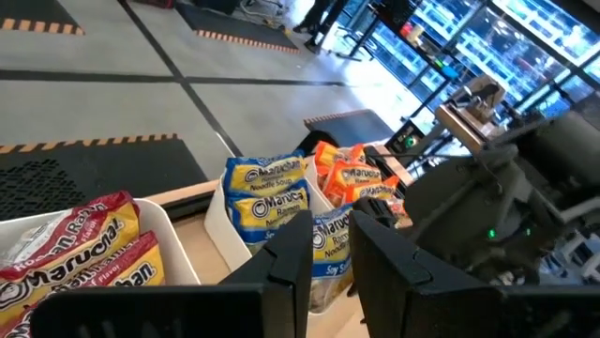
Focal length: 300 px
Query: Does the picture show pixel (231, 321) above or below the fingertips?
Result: Pixel (231, 321) appears below the fingertips in the picture.
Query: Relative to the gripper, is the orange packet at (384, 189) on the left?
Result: no
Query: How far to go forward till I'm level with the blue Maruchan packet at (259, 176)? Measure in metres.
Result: Estimated 0.252 m.
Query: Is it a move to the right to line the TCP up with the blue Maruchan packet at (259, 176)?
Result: no
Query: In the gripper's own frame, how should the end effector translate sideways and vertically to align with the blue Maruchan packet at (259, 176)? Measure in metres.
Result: Shift 0.065 m to the left and 0.076 m down.
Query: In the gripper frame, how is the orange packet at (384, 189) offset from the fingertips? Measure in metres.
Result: In the tool frame, the offset from the fingertips to the orange packet at (384, 189) is 0.126 m to the right, 0.145 m down and 0.376 m forward.
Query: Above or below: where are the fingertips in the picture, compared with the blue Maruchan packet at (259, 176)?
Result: The fingertips appear below the blue Maruchan packet at (259, 176) in the picture.
